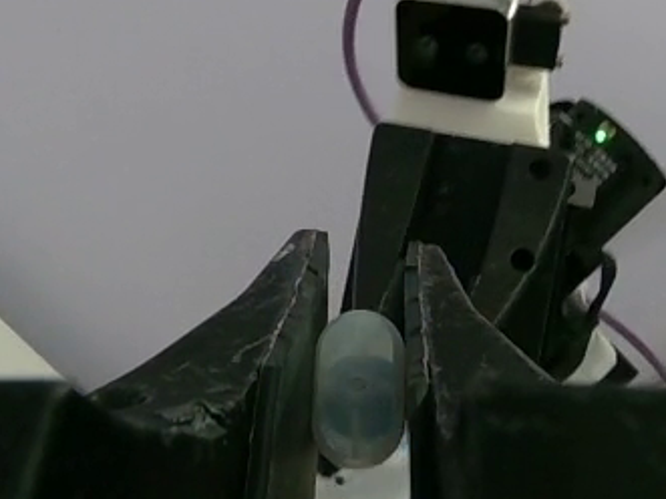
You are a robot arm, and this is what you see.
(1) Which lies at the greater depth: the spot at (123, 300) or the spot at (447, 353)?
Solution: The spot at (123, 300)
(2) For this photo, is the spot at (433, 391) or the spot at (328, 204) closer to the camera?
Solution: The spot at (433, 391)
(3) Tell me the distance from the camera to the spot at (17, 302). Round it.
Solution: 80 centimetres
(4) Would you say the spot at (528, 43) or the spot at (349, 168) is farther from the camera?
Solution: The spot at (349, 168)
